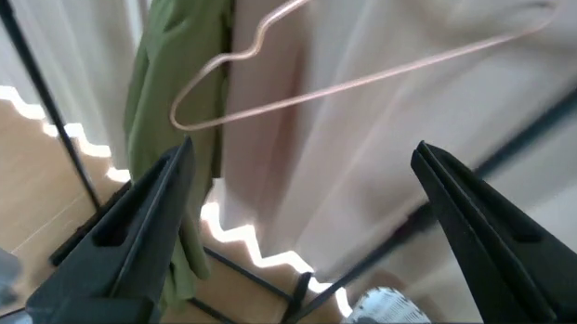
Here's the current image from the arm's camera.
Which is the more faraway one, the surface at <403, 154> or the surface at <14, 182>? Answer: My answer is the surface at <14, 182>.
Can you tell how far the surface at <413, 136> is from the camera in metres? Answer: Depth: 0.580 meters.
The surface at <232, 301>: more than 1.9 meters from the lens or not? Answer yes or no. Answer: No
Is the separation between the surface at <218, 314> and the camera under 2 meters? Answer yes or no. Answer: Yes
